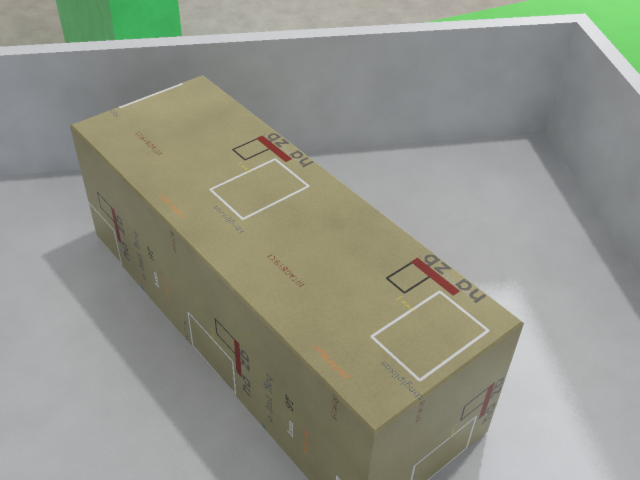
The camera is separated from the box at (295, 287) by 25.9 centimetres.
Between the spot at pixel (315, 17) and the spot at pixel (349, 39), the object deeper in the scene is the spot at pixel (315, 17).
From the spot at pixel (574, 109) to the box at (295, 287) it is 23.0 centimetres.
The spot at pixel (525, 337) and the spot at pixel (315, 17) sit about 223.2 centimetres from each other.
